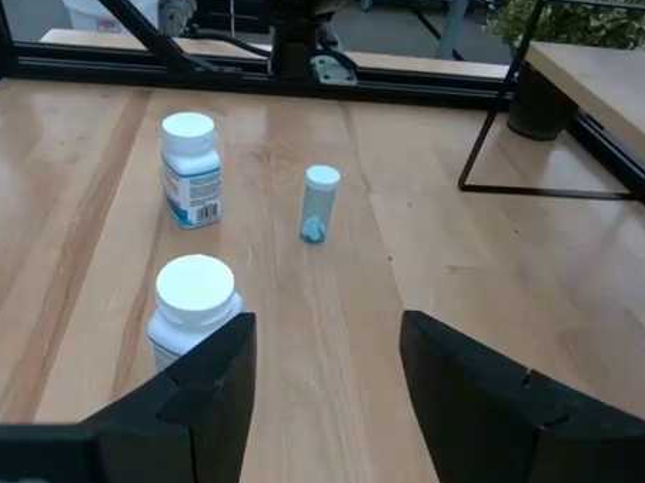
Tell me if the surface at 640,140 is beyond 22 centimeters from the camera.
(a) No
(b) Yes
b
Tell me if the surface at 480,468 is beyond 11 centimeters from the camera.
(a) No
(b) Yes
a
Tell me if the surface at 27,376 is beyond 40 centimeters from the camera.
(a) Yes
(b) No
b
